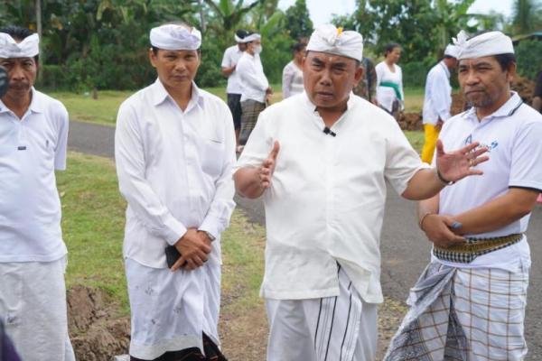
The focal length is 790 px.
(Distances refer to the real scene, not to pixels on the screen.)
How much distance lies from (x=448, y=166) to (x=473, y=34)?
77 centimetres

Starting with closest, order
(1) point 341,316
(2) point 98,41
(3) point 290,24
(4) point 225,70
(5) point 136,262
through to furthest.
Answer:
(1) point 341,316
(5) point 136,262
(4) point 225,70
(2) point 98,41
(3) point 290,24

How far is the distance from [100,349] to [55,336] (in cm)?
95

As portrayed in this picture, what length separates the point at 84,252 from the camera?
23.0 feet

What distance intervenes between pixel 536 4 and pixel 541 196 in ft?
53.8

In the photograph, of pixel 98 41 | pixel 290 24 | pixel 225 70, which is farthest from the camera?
pixel 290 24

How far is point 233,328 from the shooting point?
544 centimetres

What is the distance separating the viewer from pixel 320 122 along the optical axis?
346cm

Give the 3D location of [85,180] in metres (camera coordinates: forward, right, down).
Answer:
(9.80, -2.30, 0.01)

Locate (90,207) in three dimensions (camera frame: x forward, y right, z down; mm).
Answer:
(8734, -1989, 294)

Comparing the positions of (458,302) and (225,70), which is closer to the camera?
(458,302)

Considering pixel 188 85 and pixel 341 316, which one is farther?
pixel 188 85

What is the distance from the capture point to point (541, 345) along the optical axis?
5023 mm

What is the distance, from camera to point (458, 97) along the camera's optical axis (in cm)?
1908

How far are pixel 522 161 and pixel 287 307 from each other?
3.99ft

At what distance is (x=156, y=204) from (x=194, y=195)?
22cm

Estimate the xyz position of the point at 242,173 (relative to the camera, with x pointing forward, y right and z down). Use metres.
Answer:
(3.46, -0.12, -0.03)

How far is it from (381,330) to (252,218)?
127 inches

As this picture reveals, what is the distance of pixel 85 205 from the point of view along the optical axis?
880cm

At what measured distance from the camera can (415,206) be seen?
29.5 feet

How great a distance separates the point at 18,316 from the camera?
3916 mm

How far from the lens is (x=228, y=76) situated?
12.5 metres

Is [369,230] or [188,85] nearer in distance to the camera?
[369,230]
